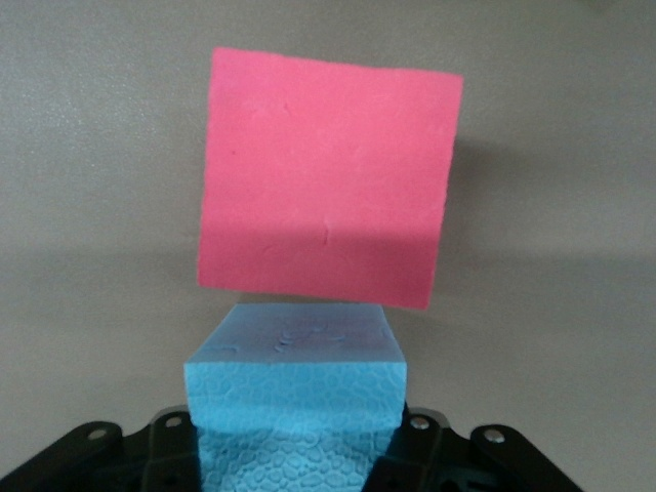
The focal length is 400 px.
Question: Seen from the camera, which is farther off, the blue cube at x=295, y=394 or the spot at x=50, y=324?
Answer: the spot at x=50, y=324

Question: how far away is the spot at x=361, y=413 from the camera in this shot
Answer: about 10.7 centimetres

Question: Please report the distance between the lens and the spot at x=601, y=230.
Answer: about 15.9 centimetres

Question: I need the actual distance from the blue cube at x=295, y=394 to the spot at x=587, y=77, not the on-screen one.
Answer: about 15.6 centimetres

